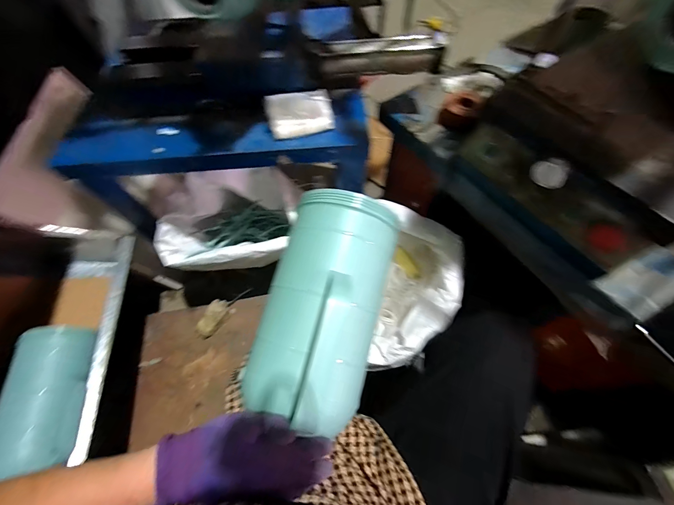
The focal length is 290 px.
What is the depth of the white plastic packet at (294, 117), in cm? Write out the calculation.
Endpoints: (267, 119), (332, 108)
True span: about 13.4 cm
Span in pixels = sqrt((332 - 267)^2 + (119 - 108)^2) = 66 px
Distance from the camera = focal length * true span / span in pixels = 290 * 13.4 / 66 = 58.9 cm
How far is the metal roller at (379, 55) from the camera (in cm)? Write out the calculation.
Endpoints: (318, 62), (445, 50)
True span: about 28.1 cm
Span in pixels = sqrt((445 - 318)^2 + (62 - 50)^2) = 128 px
Distance from the camera = focal length * true span / span in pixels = 290 * 28.1 / 128 = 63.7 cm
